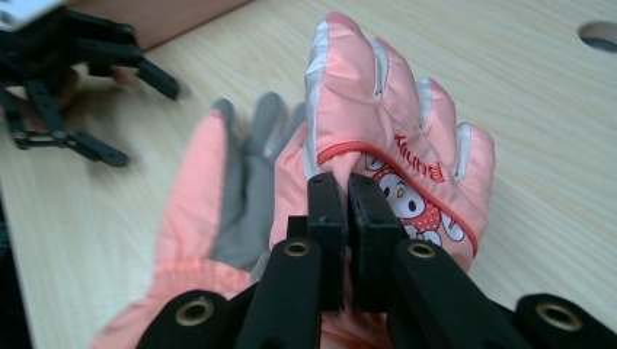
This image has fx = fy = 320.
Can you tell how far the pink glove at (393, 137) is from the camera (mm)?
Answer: roughly 125 millimeters
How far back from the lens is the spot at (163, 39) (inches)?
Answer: roughly 13.9 inches
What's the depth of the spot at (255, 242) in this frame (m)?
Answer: roughly 0.189 meters
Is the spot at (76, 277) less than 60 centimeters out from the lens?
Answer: yes
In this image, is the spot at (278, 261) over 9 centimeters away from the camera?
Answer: no
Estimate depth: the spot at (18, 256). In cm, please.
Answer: roughly 24.0 centimeters
